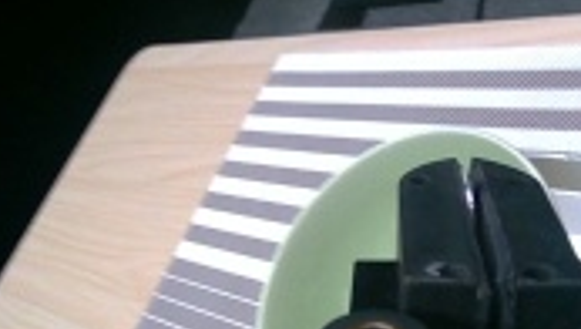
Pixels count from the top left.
Comparing how far the spot at (515, 1) and the bowl at (327, 256) are from the camera, the farther is the spot at (515, 1).
Relative to the camera, the spot at (364, 323) sits at a depth of 7.3 centimeters.
The spot at (189, 276) and the spot at (5, 62) differ in depth, and the closer of them is the spot at (189, 276).
The spot at (317, 68) has a depth from the camera of 46.7 centimeters.
The z-distance from the camera to the spot at (115, 290) is 48.0 centimeters.
